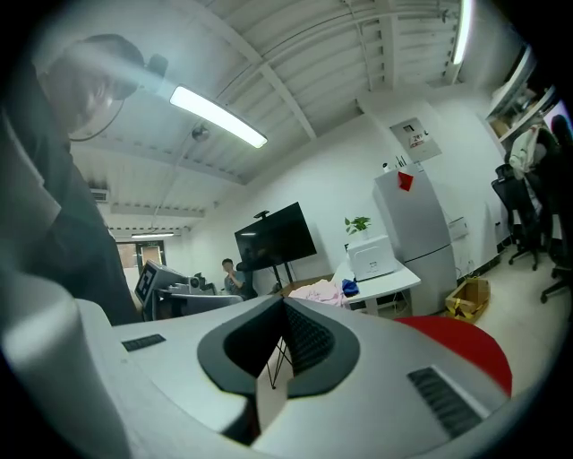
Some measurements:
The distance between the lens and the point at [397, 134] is 1.16 m.
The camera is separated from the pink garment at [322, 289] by 0.89 m.
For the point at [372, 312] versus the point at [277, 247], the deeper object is the point at [277, 247].
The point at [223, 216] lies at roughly 2.96 m from the camera.
